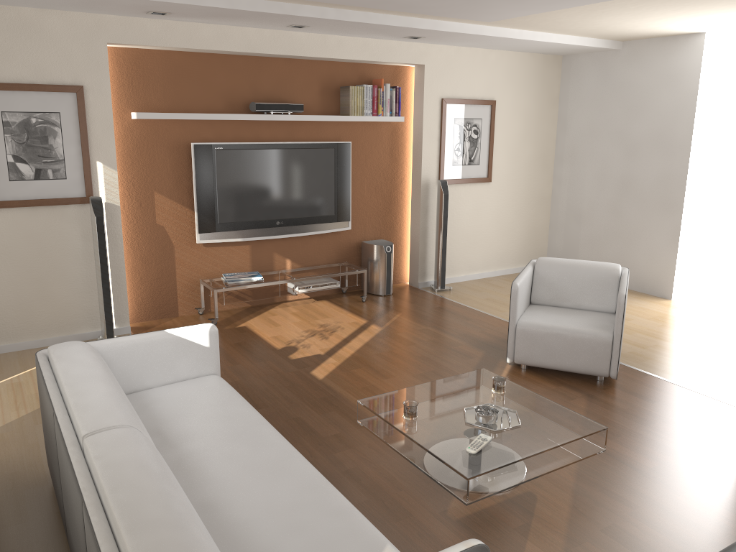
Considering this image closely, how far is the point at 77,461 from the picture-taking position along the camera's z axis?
208 cm

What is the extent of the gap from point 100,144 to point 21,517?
3.01 meters

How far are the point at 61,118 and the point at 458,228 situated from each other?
406 cm

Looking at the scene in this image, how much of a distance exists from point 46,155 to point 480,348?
363 centimetres

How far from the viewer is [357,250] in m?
6.70

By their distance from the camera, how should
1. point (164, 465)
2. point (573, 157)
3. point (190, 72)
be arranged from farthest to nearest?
point (573, 157)
point (190, 72)
point (164, 465)

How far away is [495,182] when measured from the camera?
7.20 metres

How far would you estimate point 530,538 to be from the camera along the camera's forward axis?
109 inches

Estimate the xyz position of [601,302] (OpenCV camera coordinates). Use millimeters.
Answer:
(1763, 203, 4804)

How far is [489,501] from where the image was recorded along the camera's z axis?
9.95 feet

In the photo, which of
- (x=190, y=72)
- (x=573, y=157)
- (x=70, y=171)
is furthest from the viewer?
(x=573, y=157)

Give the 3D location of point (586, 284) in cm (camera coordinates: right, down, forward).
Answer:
(167, 6, 485)

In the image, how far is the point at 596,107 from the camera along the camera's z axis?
7.04 metres

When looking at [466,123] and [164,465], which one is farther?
[466,123]

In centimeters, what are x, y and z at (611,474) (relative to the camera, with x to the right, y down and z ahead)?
(125, 102, 328)

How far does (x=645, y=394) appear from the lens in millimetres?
4242

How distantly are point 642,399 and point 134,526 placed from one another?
3465 mm

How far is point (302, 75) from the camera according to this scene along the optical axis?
235 inches

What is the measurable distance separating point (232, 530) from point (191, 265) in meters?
3.88

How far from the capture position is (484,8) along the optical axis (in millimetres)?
4380

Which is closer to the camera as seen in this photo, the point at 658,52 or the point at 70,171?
the point at 70,171

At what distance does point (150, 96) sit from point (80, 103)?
65 cm

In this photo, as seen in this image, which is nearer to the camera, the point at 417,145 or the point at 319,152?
the point at 319,152
